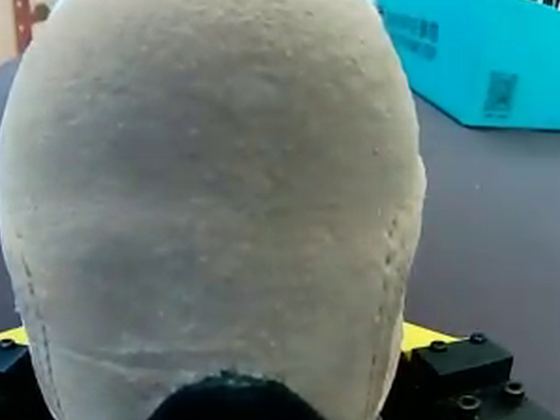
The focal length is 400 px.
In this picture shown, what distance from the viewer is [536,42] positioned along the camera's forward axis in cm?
32.1

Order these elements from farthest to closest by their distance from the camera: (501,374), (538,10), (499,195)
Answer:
(538,10) > (499,195) > (501,374)

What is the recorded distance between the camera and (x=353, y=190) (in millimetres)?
59

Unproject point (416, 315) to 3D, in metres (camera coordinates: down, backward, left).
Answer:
(0.045, -0.156, -0.058)

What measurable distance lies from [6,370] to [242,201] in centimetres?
6.3

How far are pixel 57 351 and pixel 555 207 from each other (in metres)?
0.302

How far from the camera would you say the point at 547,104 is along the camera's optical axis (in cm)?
36.3

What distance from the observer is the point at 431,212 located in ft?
0.738

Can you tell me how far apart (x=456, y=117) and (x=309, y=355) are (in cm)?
38.1

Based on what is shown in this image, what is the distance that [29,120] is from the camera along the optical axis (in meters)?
0.050

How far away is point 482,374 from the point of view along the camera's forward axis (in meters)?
0.074

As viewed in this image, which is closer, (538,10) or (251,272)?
(251,272)

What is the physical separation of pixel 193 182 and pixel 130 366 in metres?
0.031

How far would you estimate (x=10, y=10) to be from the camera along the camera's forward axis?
331.5cm

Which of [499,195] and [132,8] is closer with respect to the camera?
[132,8]

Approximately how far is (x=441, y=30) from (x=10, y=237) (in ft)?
1.444

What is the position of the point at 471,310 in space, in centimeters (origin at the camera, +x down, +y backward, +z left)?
(4.6, -15.9, -8.6)

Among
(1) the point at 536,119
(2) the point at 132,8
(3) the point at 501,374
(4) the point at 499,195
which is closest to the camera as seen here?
(2) the point at 132,8

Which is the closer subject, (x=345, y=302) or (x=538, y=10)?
(x=345, y=302)

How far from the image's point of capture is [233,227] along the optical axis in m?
0.055

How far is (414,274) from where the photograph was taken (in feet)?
0.584

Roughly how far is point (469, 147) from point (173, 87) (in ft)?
1.070

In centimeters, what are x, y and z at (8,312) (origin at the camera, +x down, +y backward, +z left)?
(4.6, -13.3, 11.1)
